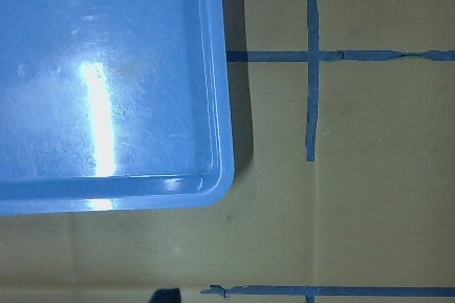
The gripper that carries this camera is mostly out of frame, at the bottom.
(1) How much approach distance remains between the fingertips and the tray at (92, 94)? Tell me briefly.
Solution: 12.4in along the approach axis.
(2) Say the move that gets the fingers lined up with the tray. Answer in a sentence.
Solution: Translate 8.0in left and 1.9in up.
